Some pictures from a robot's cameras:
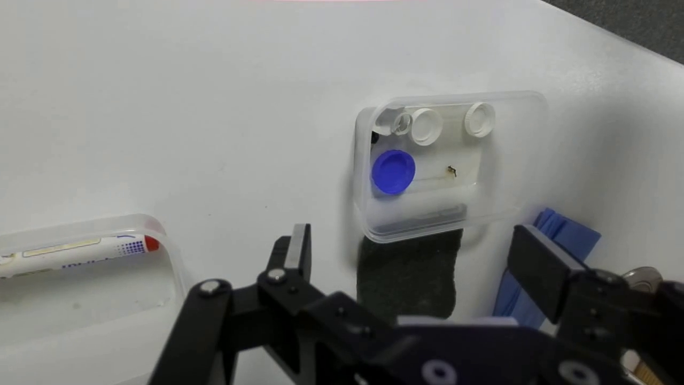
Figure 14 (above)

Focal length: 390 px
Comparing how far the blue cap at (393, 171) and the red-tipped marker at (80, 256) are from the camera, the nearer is the red-tipped marker.
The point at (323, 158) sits 31.6cm from the camera.
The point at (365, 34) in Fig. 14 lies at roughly 29.1cm from the camera.
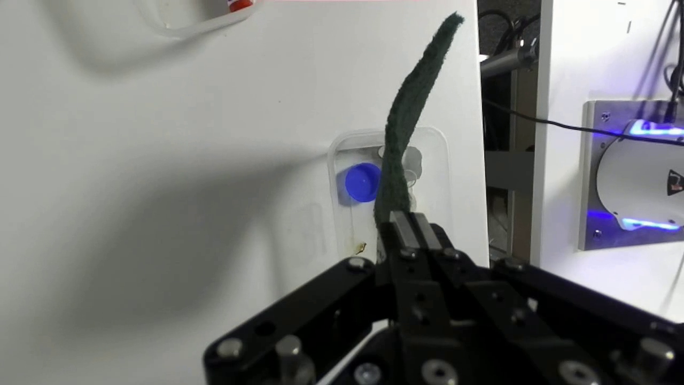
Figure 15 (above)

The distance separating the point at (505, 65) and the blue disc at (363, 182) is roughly 48.8cm.
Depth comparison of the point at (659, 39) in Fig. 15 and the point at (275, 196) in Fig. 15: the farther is the point at (659, 39) in Fig. 15.
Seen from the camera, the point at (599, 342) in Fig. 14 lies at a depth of 8.6cm.
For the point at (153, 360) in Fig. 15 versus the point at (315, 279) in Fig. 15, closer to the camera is the point at (315, 279) in Fig. 15.
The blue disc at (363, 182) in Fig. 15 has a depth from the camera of 37.9cm.
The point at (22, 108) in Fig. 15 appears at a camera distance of 32.0cm.
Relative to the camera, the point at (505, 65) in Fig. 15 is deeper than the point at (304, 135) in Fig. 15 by 34.1cm.
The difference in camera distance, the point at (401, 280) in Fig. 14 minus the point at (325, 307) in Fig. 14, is 30.7cm.
